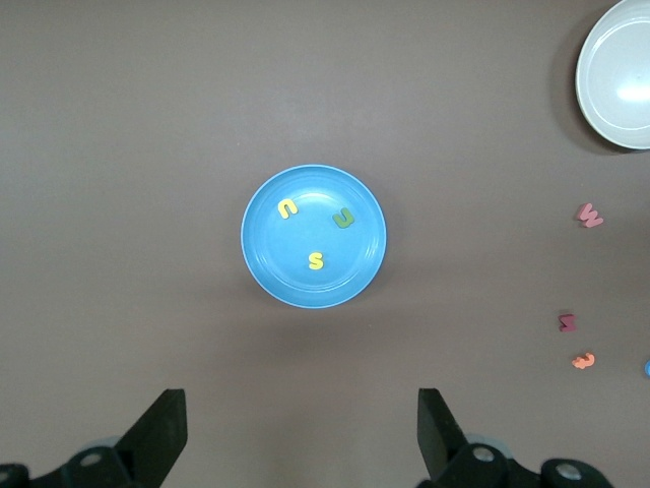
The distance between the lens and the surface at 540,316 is 58.4 cm.
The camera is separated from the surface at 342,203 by 54.5 cm.
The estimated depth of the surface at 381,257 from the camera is 53.8 cm.
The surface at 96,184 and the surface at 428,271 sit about 48.2 cm from each other.
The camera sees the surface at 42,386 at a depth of 58.5 cm.
